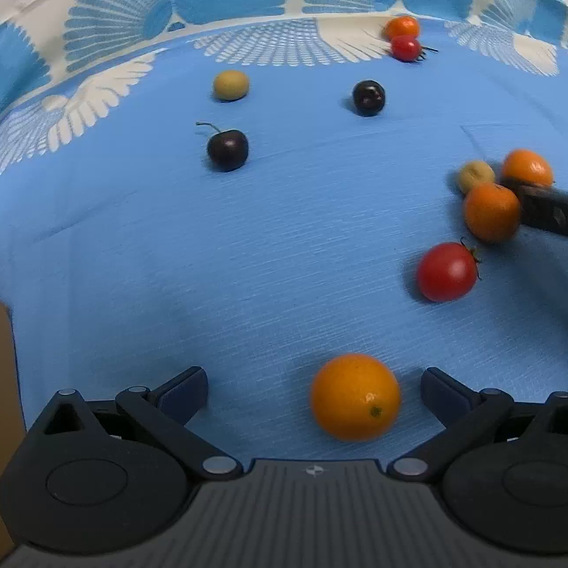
How about the small orange fruit at (356, 397), does it exceed 2 cm across?
(a) Yes (b) No
-> a
Which is farther away in this picture, the round orange fruit at (521, 164) or the orange tomato at (402, 24)?
(a) the round orange fruit (b) the orange tomato
-> b
